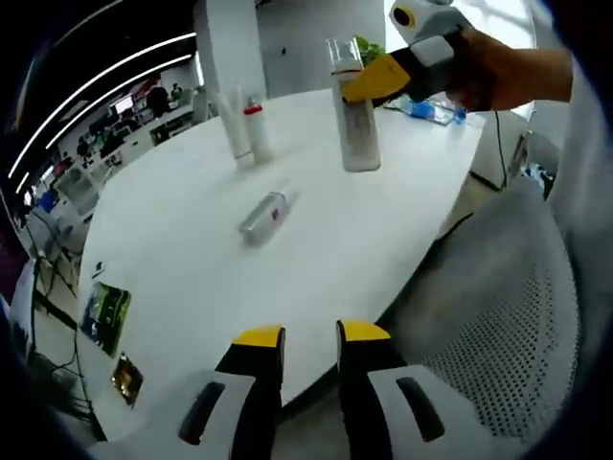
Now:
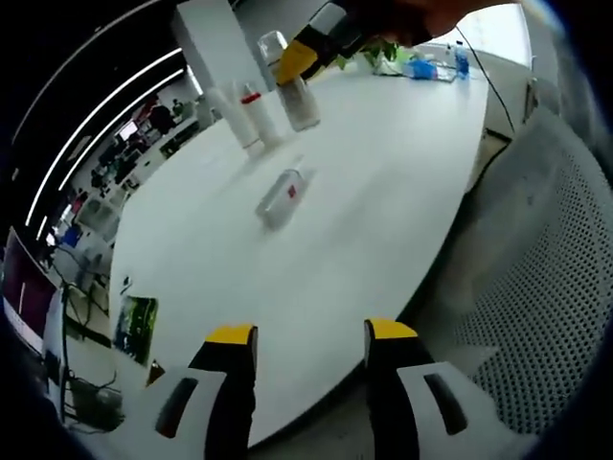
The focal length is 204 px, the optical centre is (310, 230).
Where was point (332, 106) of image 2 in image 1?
[326, 130]
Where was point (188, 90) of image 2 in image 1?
[190, 77]
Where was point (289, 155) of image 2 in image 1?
[277, 175]
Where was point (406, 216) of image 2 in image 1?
[377, 253]
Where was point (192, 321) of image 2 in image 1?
[165, 320]
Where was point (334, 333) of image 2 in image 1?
[300, 349]
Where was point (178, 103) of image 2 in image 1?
[178, 87]
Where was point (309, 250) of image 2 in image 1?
[285, 272]
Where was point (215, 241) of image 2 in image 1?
[195, 245]
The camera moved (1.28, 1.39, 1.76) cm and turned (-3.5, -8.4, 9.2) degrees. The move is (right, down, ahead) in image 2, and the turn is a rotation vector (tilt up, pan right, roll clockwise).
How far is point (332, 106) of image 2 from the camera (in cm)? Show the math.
In image 1: (326, 130)
Lens distortion: too large to triangulate
Depth by eye ≈ 50.4 cm
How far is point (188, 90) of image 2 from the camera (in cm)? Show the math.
In image 1: (190, 77)
Lens distortion: too large to triangulate
Depth by eye ≈ 397.0 cm
